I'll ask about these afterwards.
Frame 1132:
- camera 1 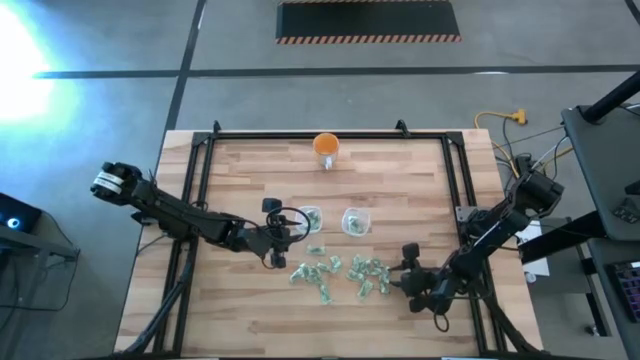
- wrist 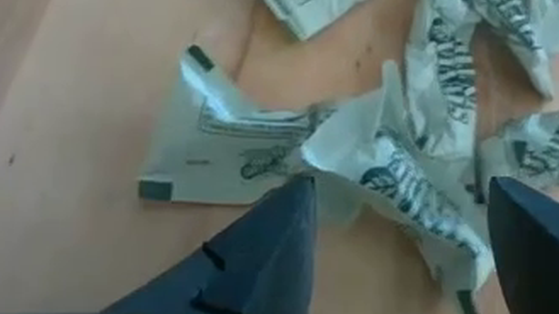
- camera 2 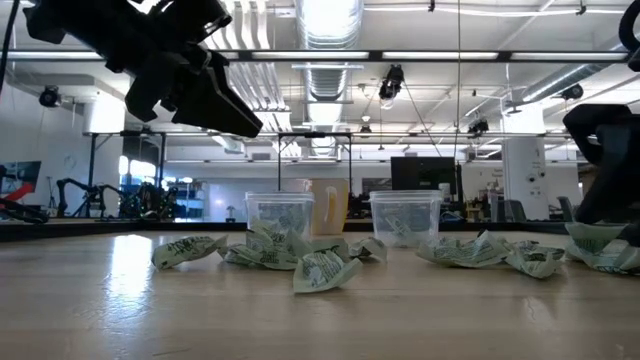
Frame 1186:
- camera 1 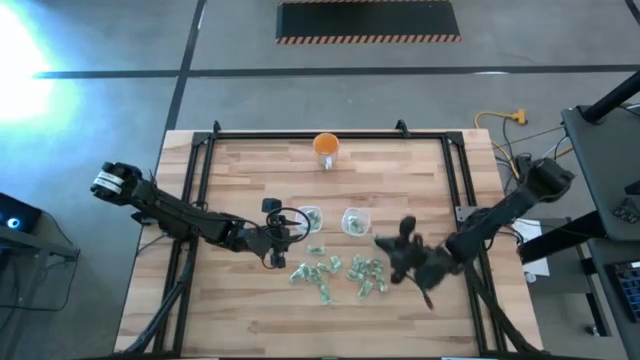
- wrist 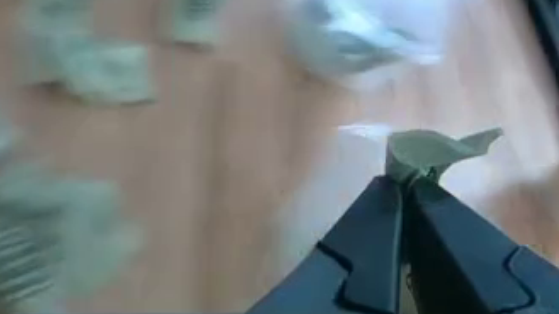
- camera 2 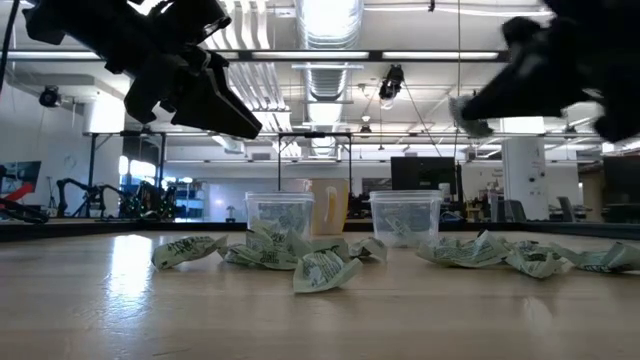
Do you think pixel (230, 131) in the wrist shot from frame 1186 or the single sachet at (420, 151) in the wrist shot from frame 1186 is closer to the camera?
single sachet at (420, 151) in the wrist shot from frame 1186

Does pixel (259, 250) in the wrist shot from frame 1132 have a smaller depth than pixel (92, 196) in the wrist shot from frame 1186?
yep

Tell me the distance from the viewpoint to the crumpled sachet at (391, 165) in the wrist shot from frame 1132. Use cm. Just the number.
11.9

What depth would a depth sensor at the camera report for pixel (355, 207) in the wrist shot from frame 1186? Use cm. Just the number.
9.0

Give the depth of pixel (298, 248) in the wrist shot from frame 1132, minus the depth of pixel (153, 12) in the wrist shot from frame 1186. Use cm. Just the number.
-18.0

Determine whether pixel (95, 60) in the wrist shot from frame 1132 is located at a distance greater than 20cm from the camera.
nope

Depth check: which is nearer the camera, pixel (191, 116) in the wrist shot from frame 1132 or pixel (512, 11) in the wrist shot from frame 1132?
pixel (191, 116) in the wrist shot from frame 1132

